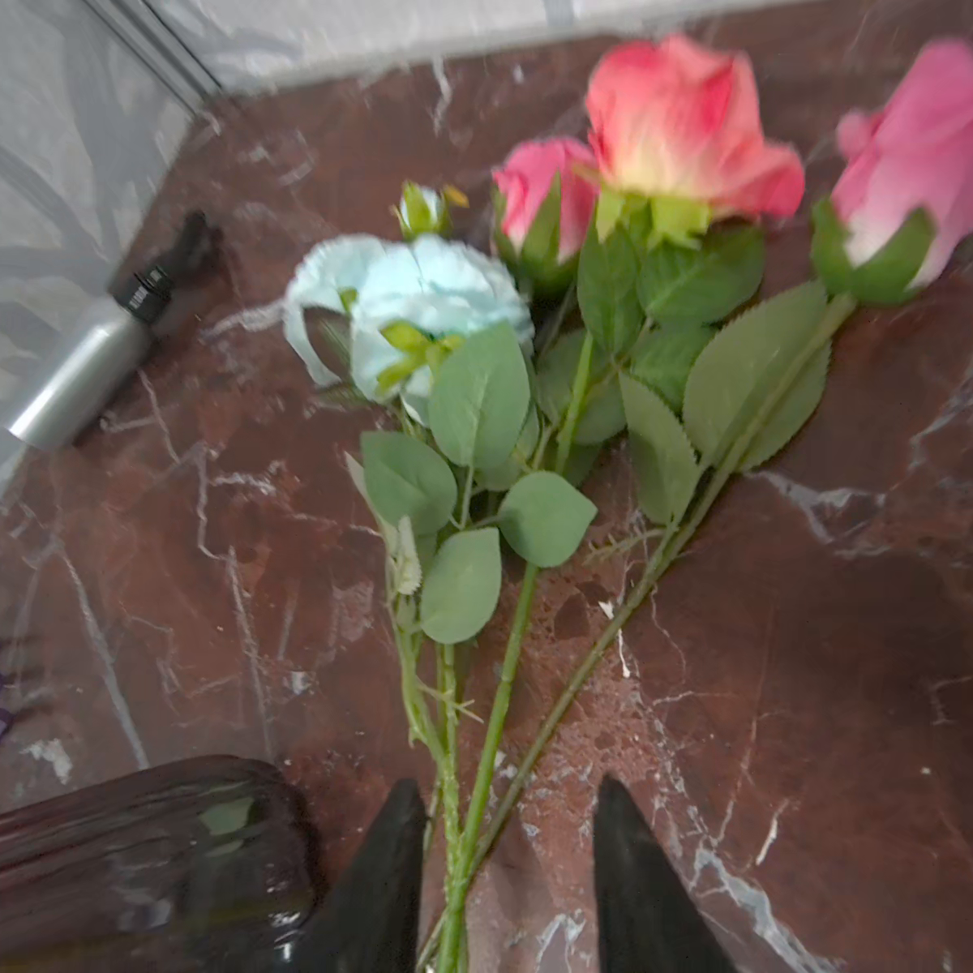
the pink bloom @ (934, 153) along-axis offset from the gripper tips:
12 cm
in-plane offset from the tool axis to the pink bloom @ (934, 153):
right by 13 cm, then up by 10 cm
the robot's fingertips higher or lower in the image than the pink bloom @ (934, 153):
lower
